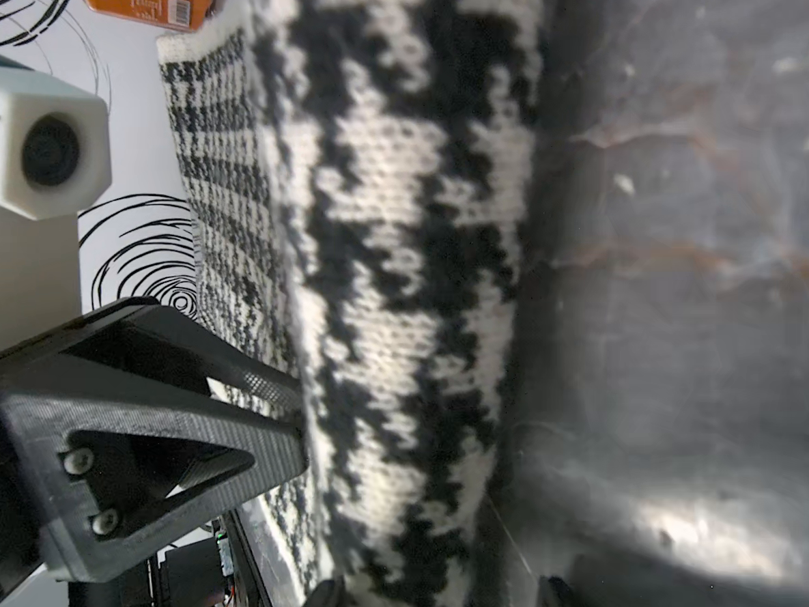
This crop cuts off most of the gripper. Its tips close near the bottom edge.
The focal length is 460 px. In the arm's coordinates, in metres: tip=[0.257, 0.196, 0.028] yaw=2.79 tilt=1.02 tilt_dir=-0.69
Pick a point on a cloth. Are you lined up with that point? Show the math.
Cloth: pixel (369, 79)
Where the gripper would land, going straight down: (444, 600)
Gap right in the picture ~ 0.010 m, ignoring height (the point only appears left of the landing spot because of the viewpoint)
Gap up in the picture ~ 0.088 m
Picture right, in the arm's axes = (cos(yaw), sin(yaw)) = (cos(2.79), sin(2.79)) = (-0.939, 0.344)
Picture up, in the arm's axes = (-sin(yaw), cos(yaw)) = (-0.344, -0.939)
Move = gap right * picture right + gap up * picture up = 0.010 * (-0.939, 0.344) + 0.088 * (-0.344, -0.939) = (-0.040, -0.079) m
New position = tip + move = (0.257, 0.196) + (-0.040, -0.079) = (0.217, 0.117) m
Length of the move = sqrt((-0.040)**2 + (-0.079)**2) = 0.089 m
Lined up (within 0.02 m)? 0.089 >= 0.02, so no
